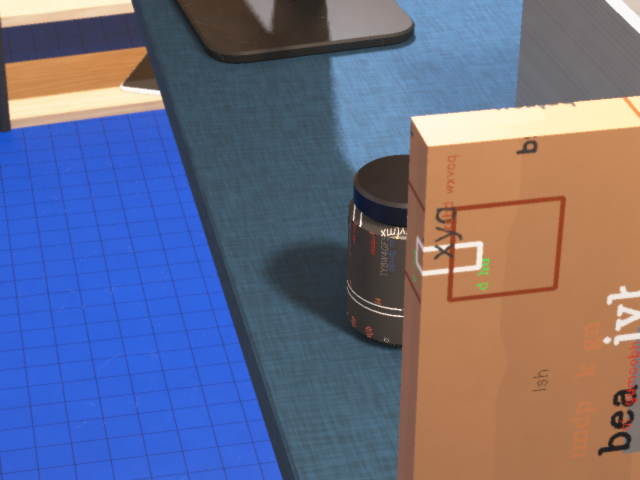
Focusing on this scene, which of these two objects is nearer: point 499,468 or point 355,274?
point 499,468

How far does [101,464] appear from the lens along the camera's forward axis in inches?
76.38

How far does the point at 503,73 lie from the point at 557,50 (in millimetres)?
231

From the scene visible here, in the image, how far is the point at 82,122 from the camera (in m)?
2.667

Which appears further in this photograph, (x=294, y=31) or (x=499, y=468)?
(x=294, y=31)

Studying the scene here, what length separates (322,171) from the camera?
1.181 meters

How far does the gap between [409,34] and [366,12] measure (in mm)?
47

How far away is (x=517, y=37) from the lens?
137.6 cm

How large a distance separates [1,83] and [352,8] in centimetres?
129.8

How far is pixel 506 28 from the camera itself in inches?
54.76

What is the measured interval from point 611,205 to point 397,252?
1.361 feet

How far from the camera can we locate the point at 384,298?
0.978 m

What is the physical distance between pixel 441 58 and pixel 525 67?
0.200m

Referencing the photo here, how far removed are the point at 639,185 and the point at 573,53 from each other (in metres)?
0.527

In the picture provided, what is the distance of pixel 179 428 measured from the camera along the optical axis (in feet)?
6.557

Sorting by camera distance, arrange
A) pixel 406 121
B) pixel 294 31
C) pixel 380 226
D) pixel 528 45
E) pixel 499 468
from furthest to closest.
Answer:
pixel 294 31, pixel 406 121, pixel 528 45, pixel 380 226, pixel 499 468

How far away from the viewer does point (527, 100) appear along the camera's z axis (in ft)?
3.775

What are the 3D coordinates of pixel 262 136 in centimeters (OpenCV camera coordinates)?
(-4.1, -7.3, 122.5)

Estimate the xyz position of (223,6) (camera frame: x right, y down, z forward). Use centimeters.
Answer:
(-7.8, -18.8, 140.0)

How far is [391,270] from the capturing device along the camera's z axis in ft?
3.172

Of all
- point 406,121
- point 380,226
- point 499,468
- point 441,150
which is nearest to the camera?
point 441,150

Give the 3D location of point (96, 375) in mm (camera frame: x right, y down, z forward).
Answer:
(-269, 163, 2088)
